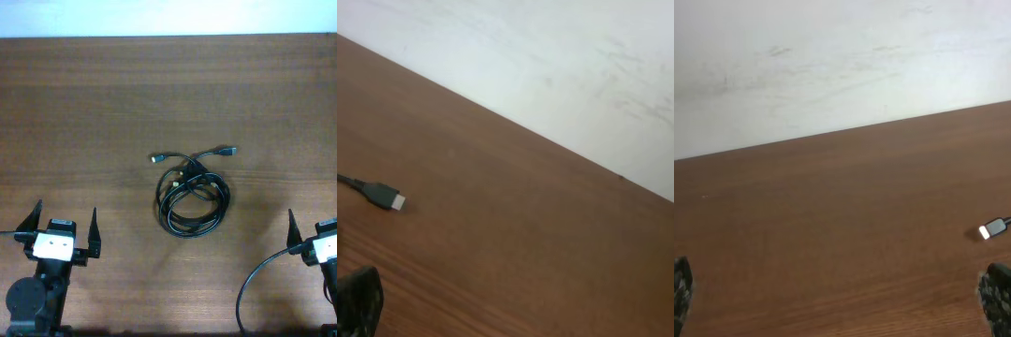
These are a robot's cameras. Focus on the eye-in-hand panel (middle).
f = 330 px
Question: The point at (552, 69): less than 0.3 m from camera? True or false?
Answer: False.

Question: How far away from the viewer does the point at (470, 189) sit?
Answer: Approximately 420 mm.

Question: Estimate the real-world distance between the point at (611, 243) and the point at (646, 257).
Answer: Approximately 54 mm.

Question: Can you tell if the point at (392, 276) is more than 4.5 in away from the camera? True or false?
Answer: True.

